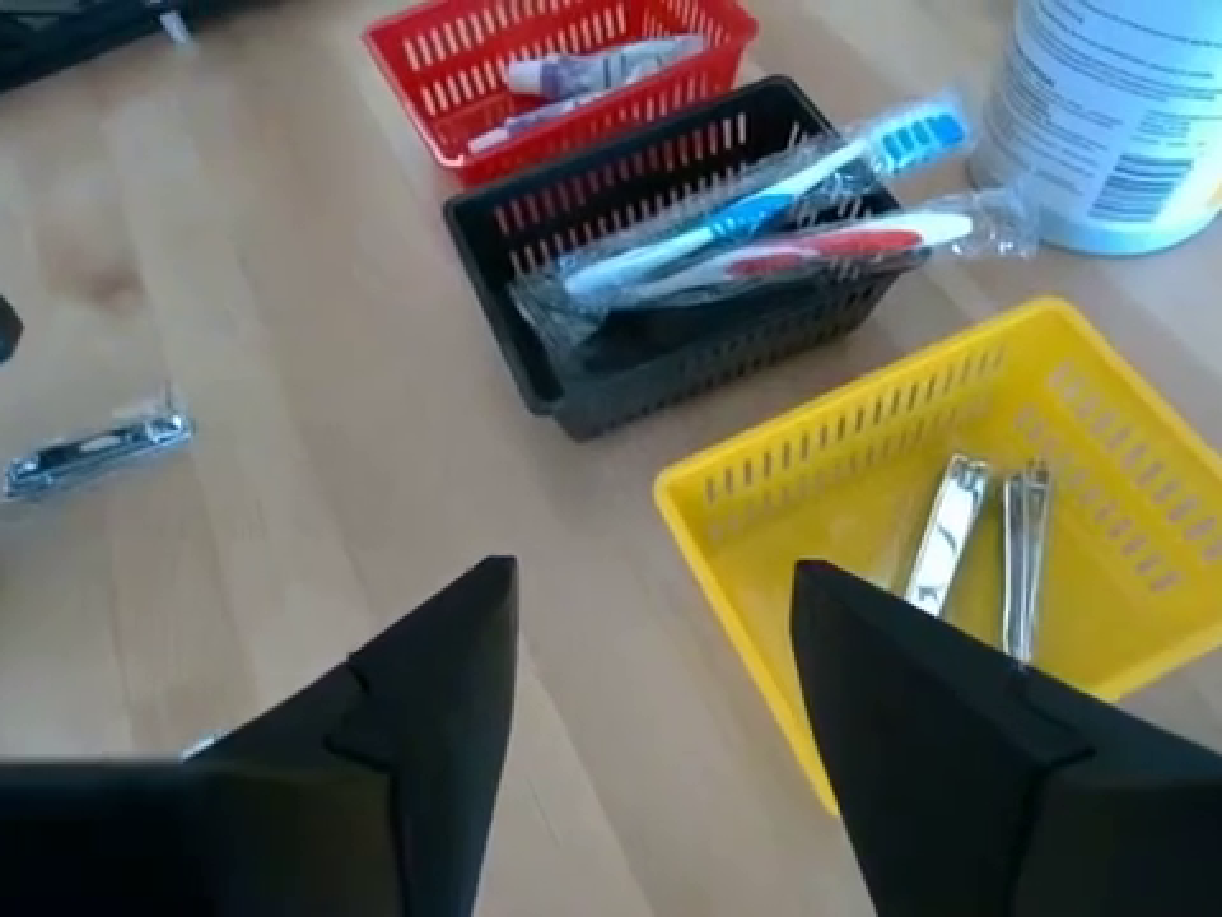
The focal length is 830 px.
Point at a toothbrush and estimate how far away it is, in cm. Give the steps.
Location: (922, 136)
Endpoints: (590, 295), (959, 115)
Apparent span = √((959 - 590)² + (295 - 115)²) = 411 px
Actual span ≈ 15.0 cm
Distance = focal length · actual span / apparent span = 830 · 15.0 / 411 = 30.3 cm
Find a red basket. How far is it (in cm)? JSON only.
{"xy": [446, 47], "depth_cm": 40.8}
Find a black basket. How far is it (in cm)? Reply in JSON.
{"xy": [576, 199], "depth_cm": 34.9}
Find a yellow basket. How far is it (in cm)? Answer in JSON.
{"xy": [1182, 564], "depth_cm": 25.5}
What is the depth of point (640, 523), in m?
0.313
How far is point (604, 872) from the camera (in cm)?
25.7
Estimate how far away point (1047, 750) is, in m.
0.060
